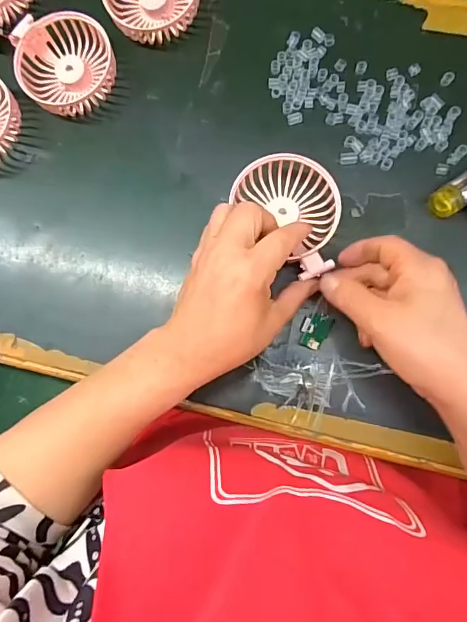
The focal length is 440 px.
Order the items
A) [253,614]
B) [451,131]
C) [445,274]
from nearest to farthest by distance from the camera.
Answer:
[253,614] → [445,274] → [451,131]

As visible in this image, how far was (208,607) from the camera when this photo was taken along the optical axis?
0.221 meters

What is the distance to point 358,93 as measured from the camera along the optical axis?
387mm

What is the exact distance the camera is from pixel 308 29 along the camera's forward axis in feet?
1.286

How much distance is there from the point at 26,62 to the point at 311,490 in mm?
431

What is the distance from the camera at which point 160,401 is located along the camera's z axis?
0.320 m

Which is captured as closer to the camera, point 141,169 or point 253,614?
point 253,614

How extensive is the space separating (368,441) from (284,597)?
0.170 m

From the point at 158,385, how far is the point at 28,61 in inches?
12.72

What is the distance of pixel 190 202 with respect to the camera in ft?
1.288

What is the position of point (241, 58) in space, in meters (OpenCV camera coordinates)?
(0.007, -0.234, 0.395)

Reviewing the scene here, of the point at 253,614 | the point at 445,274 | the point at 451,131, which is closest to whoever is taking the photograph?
the point at 253,614

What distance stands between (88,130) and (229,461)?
0.320 m

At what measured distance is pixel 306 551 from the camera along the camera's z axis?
0.250 metres

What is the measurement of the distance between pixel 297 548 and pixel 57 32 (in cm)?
45.8

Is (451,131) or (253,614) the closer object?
(253,614)

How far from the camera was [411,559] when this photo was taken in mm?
273

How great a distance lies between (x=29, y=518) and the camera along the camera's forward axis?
292 mm

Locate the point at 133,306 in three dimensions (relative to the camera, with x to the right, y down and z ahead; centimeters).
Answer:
(-9.2, -0.5, 39.3)

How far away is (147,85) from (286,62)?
0.430 ft

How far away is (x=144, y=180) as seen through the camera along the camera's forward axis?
395mm

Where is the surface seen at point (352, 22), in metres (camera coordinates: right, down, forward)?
(0.108, -0.263, 0.393)

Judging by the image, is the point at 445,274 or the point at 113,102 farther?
the point at 113,102
